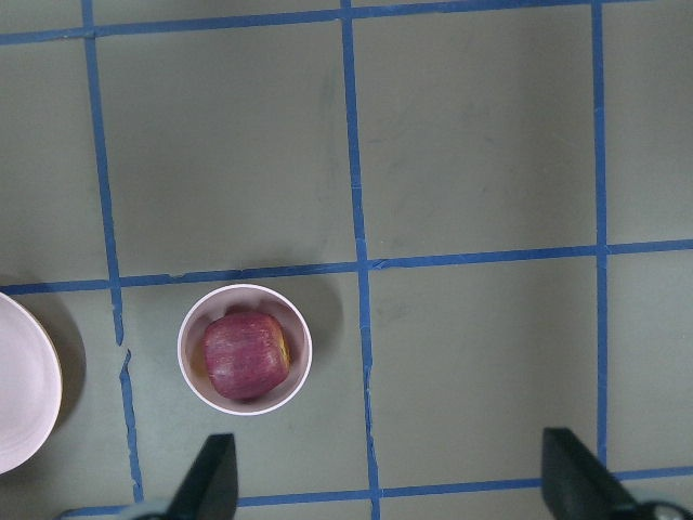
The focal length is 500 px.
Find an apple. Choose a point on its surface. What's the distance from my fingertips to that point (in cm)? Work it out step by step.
Where the fingertips would meet: at (386, 442), depth ≈ 16.0 cm
Apple: at (246, 351), depth ≈ 44.0 cm
Ahead = object depth − fingertip depth = 44.0 − 16.0 = 28.0 cm
Right of the fingertips ≈ -10.1 cm
Down from the fingertips ≈ 2.1 cm
Total distance = √(ahead² + right² + down²) = √(28.0² + (-10.1)² + 2.1²) = 29.8 cm
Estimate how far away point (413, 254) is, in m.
0.495
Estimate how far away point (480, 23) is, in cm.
47.2
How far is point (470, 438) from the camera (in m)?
0.514
